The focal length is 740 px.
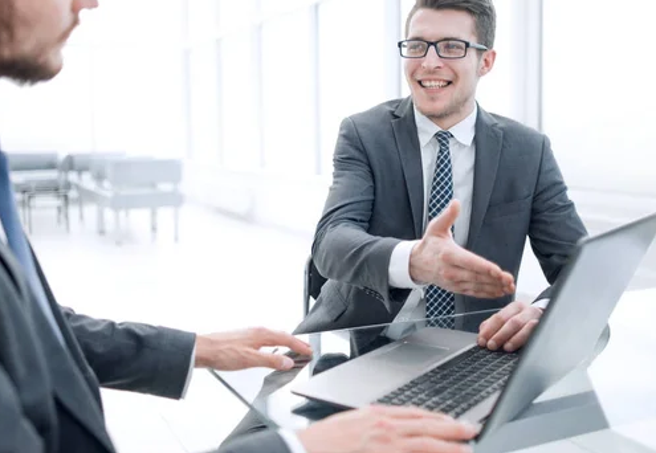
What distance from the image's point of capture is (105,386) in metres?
1.11

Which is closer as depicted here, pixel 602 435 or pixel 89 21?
pixel 602 435

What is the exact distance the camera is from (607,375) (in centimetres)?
127

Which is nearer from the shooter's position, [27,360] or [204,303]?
[27,360]

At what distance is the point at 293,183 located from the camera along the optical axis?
751 cm

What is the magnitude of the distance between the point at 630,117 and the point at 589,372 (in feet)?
8.45

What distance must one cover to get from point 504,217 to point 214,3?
8874 millimetres

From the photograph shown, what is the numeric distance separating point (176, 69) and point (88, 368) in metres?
11.6

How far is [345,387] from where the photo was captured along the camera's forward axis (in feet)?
3.44

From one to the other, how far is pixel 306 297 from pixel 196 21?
977cm

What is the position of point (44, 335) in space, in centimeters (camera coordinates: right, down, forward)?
(-29, 11, 76)

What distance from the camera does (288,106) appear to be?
798 cm

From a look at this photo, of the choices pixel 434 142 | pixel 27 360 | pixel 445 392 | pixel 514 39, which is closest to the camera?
pixel 27 360

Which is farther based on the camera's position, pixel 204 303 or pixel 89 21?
pixel 89 21

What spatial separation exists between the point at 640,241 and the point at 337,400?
0.48 metres

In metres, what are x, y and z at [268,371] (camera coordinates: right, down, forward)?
(-0.10, 0.23, 1.20)

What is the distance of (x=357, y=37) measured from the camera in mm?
6515

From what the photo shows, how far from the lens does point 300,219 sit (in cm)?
750

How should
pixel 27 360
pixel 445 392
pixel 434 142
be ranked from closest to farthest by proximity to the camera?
pixel 27 360 → pixel 445 392 → pixel 434 142

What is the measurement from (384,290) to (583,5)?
281cm

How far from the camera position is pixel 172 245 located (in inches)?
283

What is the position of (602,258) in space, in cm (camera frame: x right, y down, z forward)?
(31, 4, 87)

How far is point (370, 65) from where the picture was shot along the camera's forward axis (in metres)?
6.31
